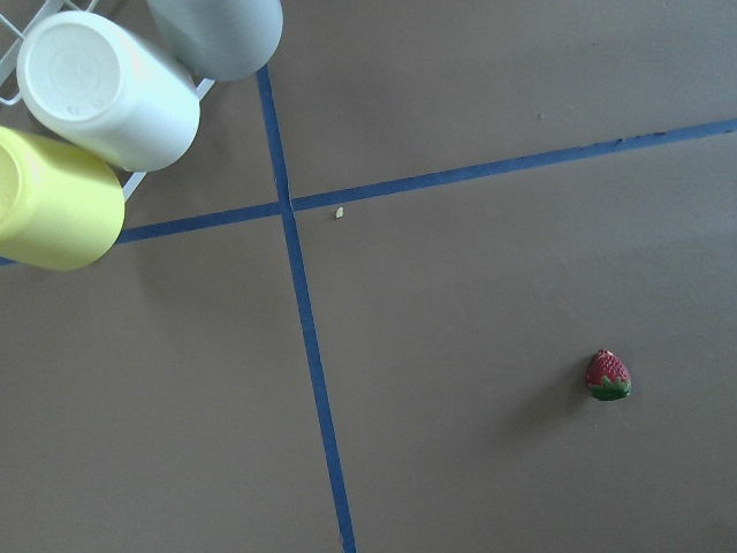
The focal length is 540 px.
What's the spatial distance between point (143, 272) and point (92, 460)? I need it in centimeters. 14.3cm
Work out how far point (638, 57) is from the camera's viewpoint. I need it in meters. 0.418m
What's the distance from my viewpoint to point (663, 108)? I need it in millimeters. 418mm
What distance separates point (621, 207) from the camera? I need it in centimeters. 41.5cm
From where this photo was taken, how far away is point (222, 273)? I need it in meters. 0.401m
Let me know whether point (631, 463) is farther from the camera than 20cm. yes
